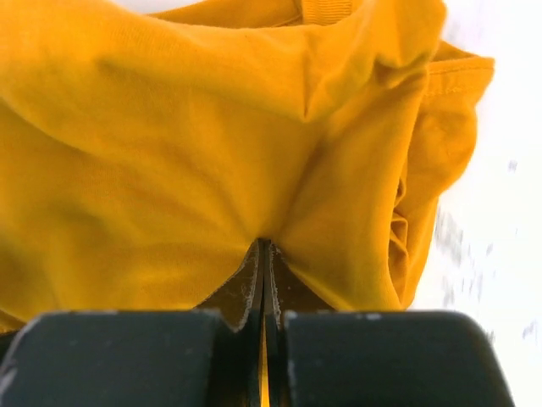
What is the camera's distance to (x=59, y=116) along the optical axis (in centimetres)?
12.9

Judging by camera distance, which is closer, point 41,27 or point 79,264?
point 41,27

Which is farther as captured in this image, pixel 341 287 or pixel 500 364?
pixel 500 364

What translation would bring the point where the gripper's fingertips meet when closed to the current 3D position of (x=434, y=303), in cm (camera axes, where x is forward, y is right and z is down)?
(0.8, 8.1, 2.7)

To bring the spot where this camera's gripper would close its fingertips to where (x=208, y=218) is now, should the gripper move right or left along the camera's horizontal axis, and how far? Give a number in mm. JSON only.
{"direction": "left", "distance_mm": 23}

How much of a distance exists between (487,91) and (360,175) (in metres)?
0.073

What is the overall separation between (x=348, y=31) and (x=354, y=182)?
0.053m

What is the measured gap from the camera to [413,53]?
0.111 meters

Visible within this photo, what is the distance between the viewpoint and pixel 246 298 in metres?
0.086

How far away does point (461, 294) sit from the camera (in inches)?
6.09

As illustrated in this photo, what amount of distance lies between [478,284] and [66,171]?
7.51 inches

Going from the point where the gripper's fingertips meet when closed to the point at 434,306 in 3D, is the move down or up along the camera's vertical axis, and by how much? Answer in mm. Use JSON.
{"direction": "down", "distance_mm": 28}

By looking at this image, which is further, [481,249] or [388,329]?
[481,249]

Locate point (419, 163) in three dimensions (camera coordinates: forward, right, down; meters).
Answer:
(0.129, 0.059, -0.016)

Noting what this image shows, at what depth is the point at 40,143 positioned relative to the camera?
0.138 m

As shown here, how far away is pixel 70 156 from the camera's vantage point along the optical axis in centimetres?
13.6

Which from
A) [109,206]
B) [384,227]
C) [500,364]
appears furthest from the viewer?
[500,364]

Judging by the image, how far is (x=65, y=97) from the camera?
0.410 ft

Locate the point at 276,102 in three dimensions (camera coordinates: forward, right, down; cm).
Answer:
(11.8, 0.3, -3.6)

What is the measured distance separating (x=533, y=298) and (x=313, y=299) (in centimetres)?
13.1

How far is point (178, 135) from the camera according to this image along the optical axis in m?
0.129

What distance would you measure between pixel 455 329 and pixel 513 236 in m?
0.147

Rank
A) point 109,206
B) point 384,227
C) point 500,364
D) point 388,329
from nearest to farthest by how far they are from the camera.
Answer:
point 388,329 → point 384,227 → point 109,206 → point 500,364

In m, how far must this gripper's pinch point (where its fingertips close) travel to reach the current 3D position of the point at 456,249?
0.088

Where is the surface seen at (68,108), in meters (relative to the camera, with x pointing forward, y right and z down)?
(0.127, -0.078, -0.037)

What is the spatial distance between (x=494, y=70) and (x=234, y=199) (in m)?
0.114

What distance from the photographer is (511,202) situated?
146 millimetres
